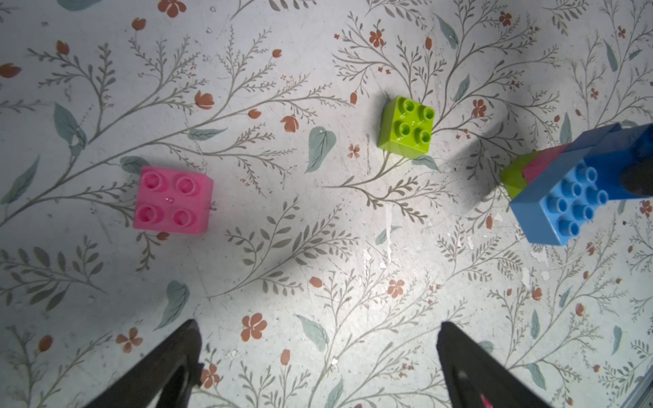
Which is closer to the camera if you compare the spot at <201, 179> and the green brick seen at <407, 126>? The spot at <201, 179> is closest.
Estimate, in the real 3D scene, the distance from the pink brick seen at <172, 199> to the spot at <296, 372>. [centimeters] Somewhere around 12.8 centimetres.
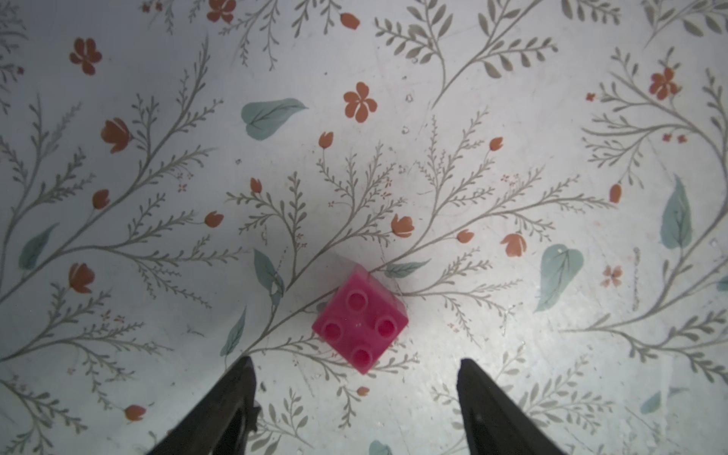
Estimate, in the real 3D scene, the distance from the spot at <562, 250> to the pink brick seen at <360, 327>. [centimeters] Somewhere around 10.5 centimetres.
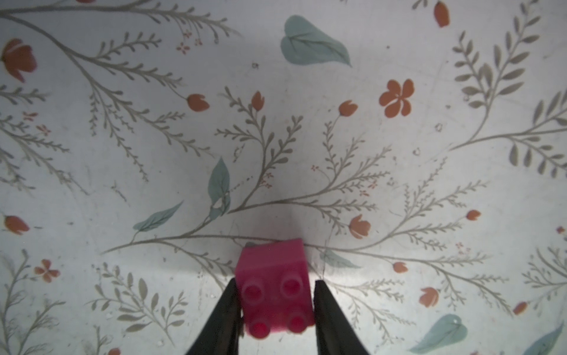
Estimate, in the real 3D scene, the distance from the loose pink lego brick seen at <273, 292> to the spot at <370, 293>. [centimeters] Somewhere around 5.8 centimetres.
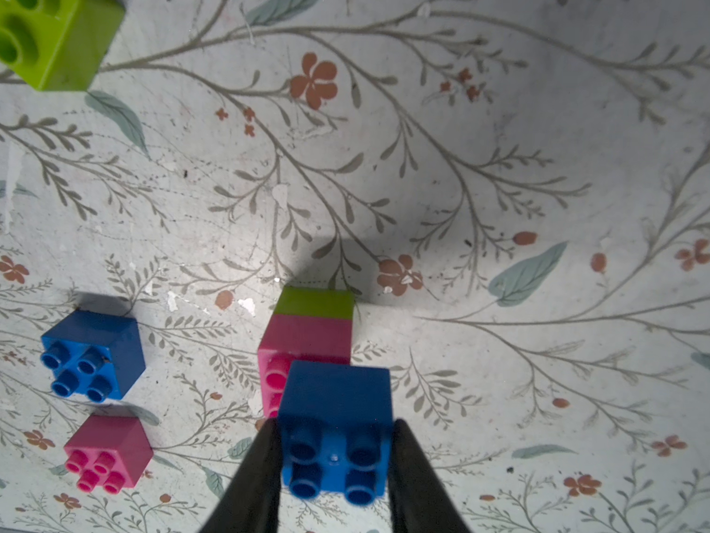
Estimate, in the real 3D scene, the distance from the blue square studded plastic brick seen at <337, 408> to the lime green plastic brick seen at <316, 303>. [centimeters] Somewhere around 4.9 centimetres.
